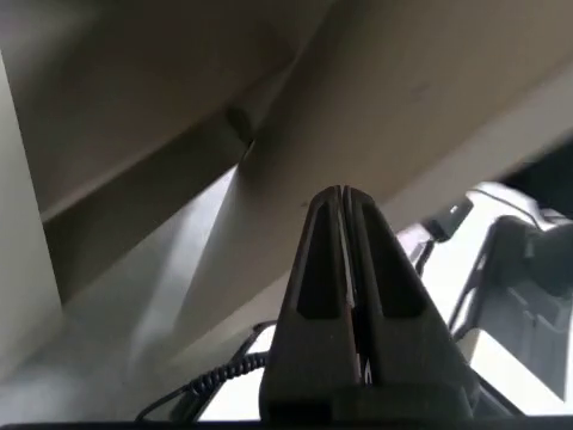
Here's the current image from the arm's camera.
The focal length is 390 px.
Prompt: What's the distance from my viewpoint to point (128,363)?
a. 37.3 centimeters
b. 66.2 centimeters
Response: b. 66.2 centimeters

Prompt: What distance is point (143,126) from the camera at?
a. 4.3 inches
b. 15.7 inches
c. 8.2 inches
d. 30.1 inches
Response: b. 15.7 inches

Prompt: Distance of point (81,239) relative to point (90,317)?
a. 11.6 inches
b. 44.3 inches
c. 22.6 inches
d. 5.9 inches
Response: d. 5.9 inches

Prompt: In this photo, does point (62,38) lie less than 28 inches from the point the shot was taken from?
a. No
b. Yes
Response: b. Yes

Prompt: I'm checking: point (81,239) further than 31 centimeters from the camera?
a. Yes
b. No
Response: a. Yes

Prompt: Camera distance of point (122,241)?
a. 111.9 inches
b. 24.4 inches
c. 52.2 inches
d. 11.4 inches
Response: b. 24.4 inches

